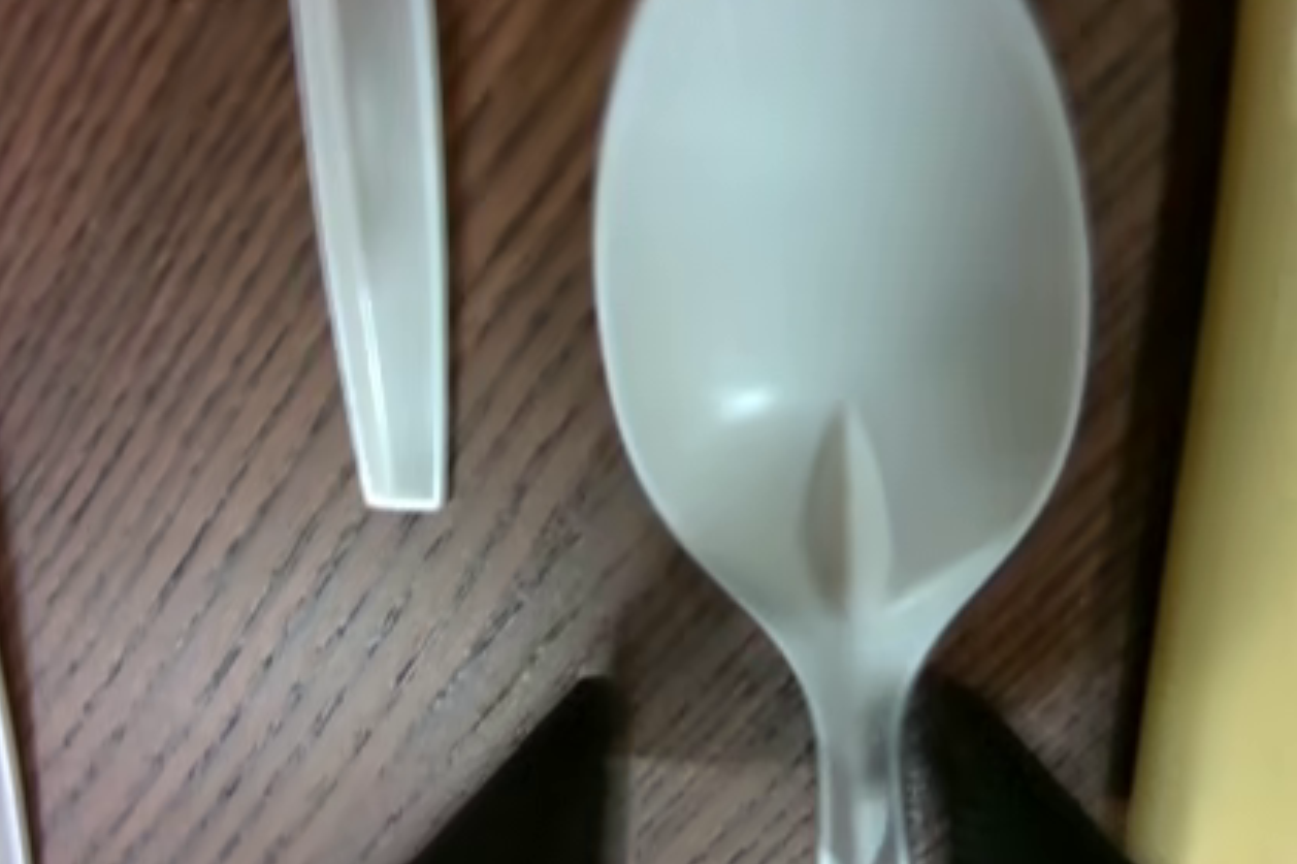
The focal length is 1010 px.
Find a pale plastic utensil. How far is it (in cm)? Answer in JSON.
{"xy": [849, 283], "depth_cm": 8.5}
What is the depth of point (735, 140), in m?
0.083
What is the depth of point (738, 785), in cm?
10.1
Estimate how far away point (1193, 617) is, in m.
0.090
